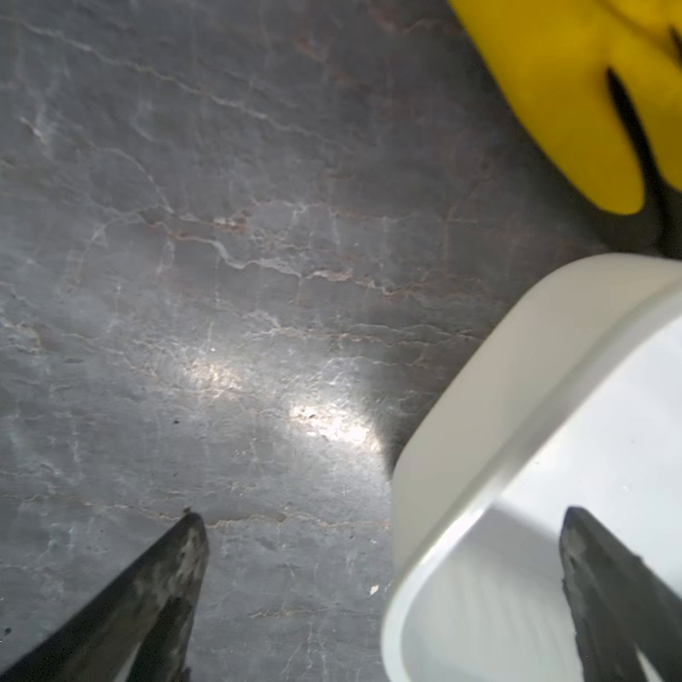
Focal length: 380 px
required vertical TCP shift to the yellow glove, wrist frame - 97 millimeters up
the yellow glove lateral side vs the fingertips - Right
the yellow glove depth along approach from fingertips - 58 millimeters
